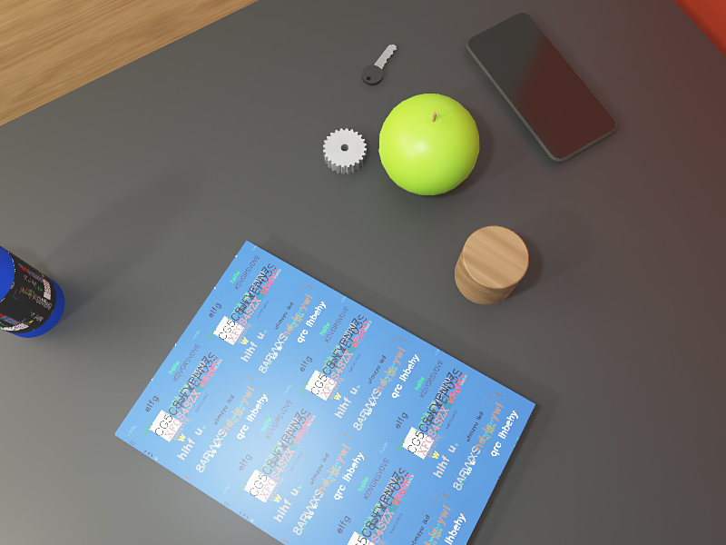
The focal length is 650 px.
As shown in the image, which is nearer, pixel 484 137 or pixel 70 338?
pixel 70 338

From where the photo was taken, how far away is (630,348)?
50.1 centimetres

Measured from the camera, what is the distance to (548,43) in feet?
1.891

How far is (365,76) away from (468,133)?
0.132 m

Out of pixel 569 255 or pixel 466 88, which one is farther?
pixel 466 88

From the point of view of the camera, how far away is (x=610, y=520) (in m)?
0.463

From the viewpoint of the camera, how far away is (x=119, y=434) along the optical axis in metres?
0.463

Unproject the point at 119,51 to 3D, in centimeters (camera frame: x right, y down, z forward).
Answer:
(-36.6, -33.2, 98.3)

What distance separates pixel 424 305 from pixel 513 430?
11.4 centimetres

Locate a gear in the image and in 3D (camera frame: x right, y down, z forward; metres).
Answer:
(345, 151), at (-0.015, -0.102, 0.552)

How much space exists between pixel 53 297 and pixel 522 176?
383mm

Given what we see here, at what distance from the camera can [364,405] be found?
18.48 inches

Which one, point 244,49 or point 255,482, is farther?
point 244,49

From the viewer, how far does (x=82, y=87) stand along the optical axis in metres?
0.572

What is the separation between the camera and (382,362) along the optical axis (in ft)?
1.571

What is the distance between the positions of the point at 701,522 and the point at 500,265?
22.9cm

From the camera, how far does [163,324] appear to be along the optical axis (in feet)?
1.663

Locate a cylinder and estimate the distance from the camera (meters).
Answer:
[491, 264], 0.472 meters

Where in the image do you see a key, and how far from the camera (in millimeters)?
(377,67), 574 millimeters

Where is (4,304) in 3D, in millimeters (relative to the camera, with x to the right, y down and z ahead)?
(-240, 22, 439)

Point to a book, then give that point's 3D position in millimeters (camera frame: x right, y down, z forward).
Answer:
[324,416], at (-28, 103, 467)
